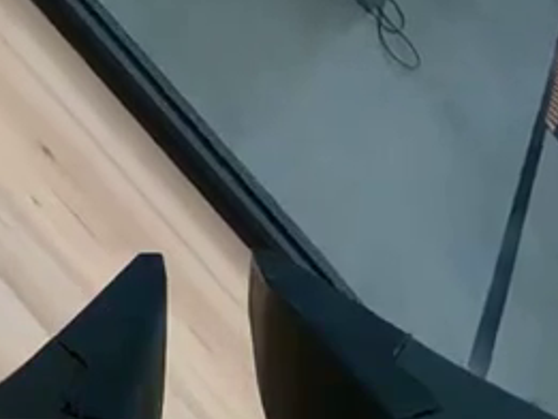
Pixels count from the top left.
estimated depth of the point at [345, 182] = 207.9 cm
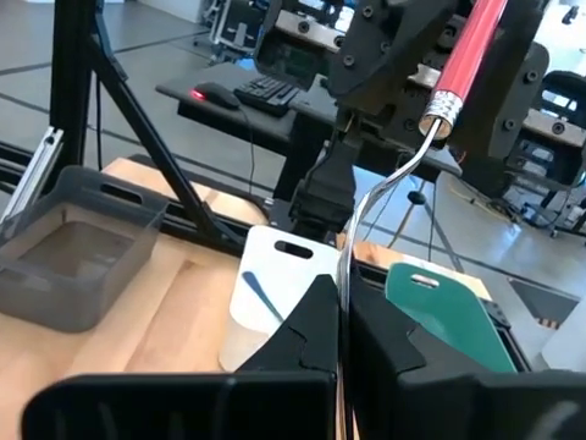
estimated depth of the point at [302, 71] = 21.9 cm
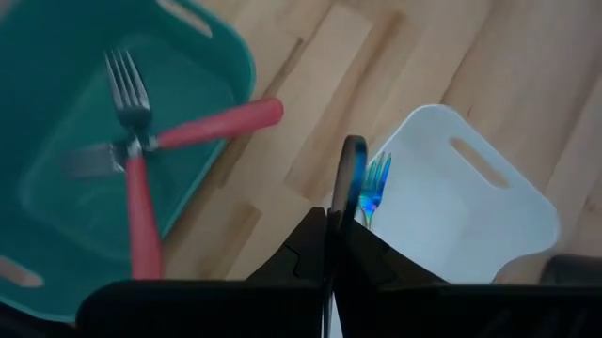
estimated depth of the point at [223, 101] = 26.5 cm
